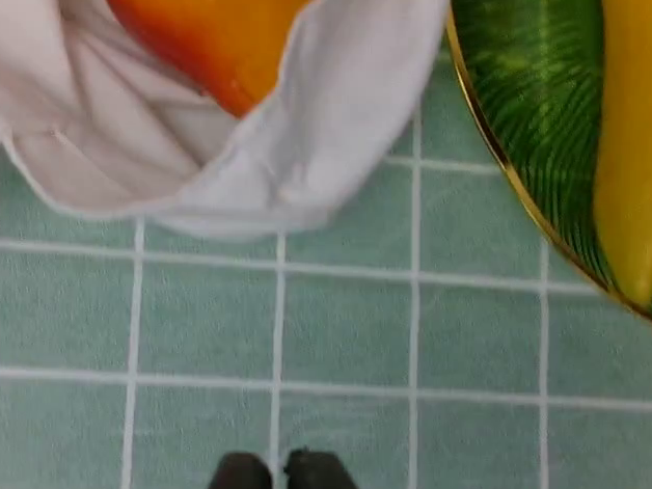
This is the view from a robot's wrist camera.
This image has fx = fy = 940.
lens-to-pixel column 110, row 391 distance (meters)	0.292
depth reading for pixel column 505, row 150 (meters)	0.326
pixel column 159, row 320 distance from viewpoint (meters)	0.300
